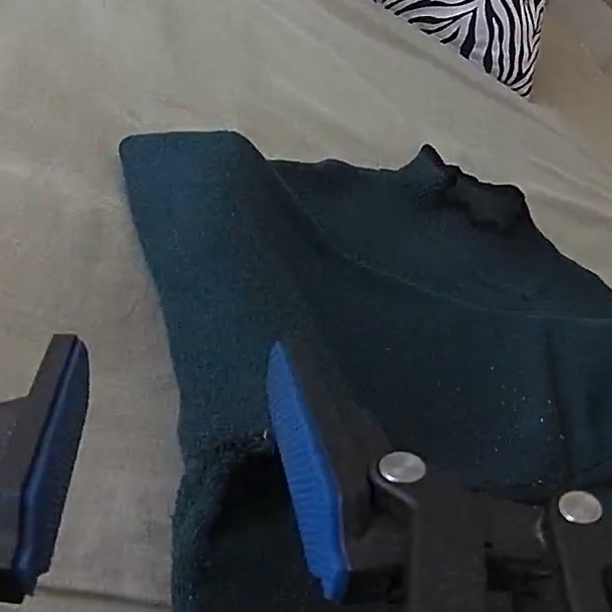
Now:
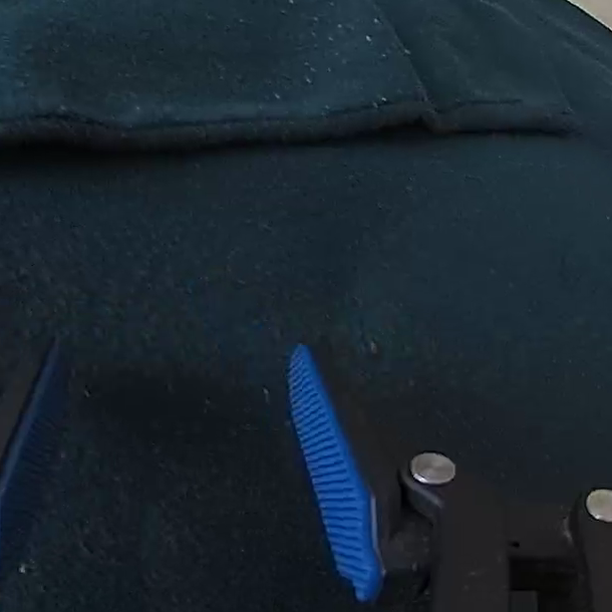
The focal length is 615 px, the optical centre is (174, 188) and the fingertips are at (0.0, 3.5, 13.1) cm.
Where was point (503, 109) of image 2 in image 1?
[611, 466]
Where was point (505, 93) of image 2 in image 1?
out of view
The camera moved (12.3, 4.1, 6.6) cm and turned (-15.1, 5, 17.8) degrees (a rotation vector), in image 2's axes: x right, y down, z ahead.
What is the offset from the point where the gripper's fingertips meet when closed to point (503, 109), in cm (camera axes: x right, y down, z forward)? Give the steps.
Match in image 1: (611, 466)
Lens distortion: too large to triangulate
Depth by eye ≈ 24.5 cm
Right of the camera ≈ 14.6 cm
Down from the camera ≈ -3.5 cm
From the fingertips = (right, down, depth) - fingertips = (14.6, -3.5, 24.5) - (0.0, 3.5, 13.1) = (14.6, -7.0, 11.4) cm
Would closing now pinch that exact spot? no
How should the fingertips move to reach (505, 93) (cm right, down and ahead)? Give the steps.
Match in image 1: out of view, so can't triangulate
Depth by eye ≈ 25.3 cm
Right of the camera ≈ 15.3 cm
Down from the camera ≈ -4.4 cm
From the fingertips = (right, down, depth) - fingertips = (15.3, -4.4, 25.3) - (0.0, 3.5, 13.1) = (15.3, -7.9, 12.2) cm
Would closing now pinch that exact spot? no
